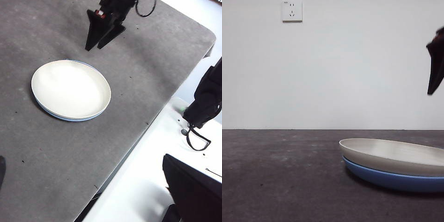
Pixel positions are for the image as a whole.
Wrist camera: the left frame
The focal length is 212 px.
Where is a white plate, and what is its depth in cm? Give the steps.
Location: (70, 88)
Opposite edges: (32, 90), (110, 90)
Size in pixels = 110 - 32 = 78 px
Actual size: about 20.2 cm
Distance from the camera = focal length * actual size / size in pixels = 212 * 20.2 / 78 = 54.9 cm
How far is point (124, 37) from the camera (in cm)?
75.2
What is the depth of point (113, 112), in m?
0.559
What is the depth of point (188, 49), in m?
0.788
